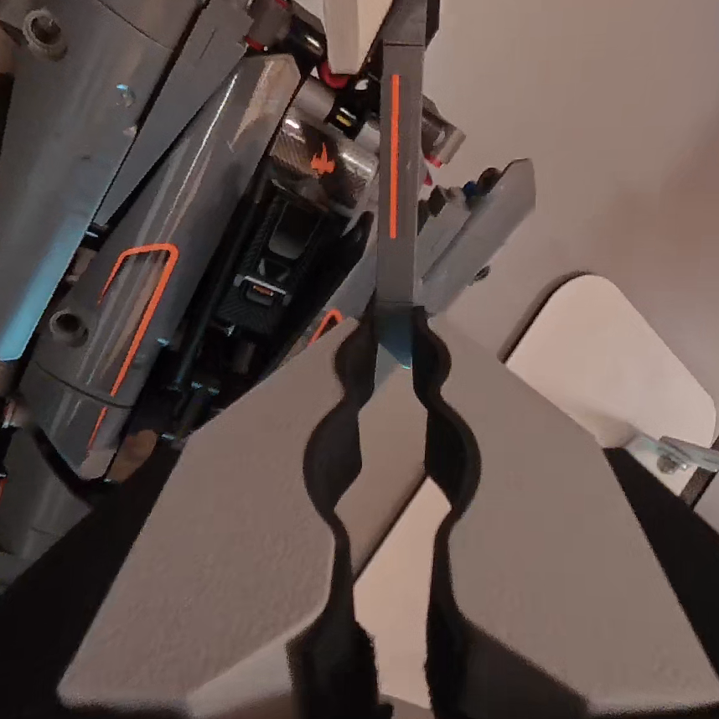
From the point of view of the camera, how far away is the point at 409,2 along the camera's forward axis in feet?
0.43

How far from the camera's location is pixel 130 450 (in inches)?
6.69

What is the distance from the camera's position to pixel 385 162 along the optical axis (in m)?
0.13

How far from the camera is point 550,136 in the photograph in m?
0.29

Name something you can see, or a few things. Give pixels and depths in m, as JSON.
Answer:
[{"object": "thin grey panel", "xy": [395, 189], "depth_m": 0.134}]

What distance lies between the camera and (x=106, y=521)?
0.275 feet

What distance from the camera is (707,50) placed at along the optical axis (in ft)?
1.02
